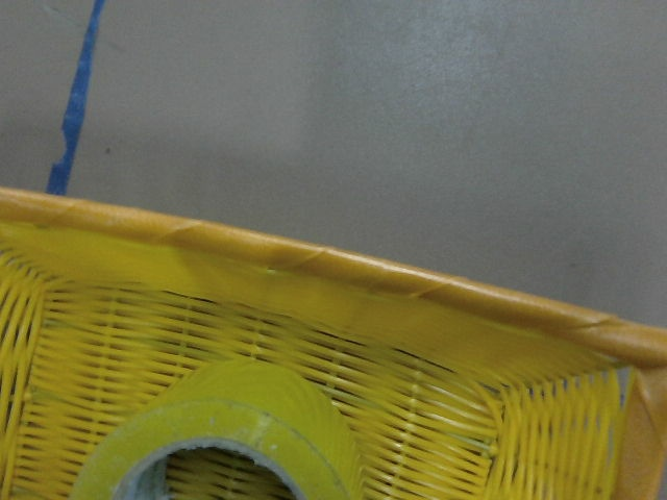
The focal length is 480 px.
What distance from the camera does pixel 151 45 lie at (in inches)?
9.26

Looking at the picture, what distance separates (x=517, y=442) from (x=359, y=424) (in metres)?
0.068

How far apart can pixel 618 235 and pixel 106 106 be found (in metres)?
0.252

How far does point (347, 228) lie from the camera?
0.230 metres

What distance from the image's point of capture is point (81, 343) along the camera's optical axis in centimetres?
22.5

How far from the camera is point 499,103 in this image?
22.7cm

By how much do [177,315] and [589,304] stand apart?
192mm

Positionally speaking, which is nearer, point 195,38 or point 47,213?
point 47,213

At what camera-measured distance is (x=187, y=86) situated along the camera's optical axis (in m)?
0.234

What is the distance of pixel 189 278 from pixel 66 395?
92mm

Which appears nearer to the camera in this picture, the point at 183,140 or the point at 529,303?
the point at 529,303

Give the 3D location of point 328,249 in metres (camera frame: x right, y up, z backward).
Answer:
(-0.002, 0.000, -0.160)

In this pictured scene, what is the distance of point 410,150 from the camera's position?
0.750 feet

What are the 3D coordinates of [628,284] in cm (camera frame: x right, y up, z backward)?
(13.7, -1.7, -22.3)

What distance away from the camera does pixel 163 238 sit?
6.43 inches

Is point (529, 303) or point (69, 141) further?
point (69, 141)

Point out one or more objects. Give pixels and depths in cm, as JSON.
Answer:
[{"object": "close tape", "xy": [260, 405], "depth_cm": 17.6}]

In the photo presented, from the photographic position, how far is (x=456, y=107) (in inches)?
8.97
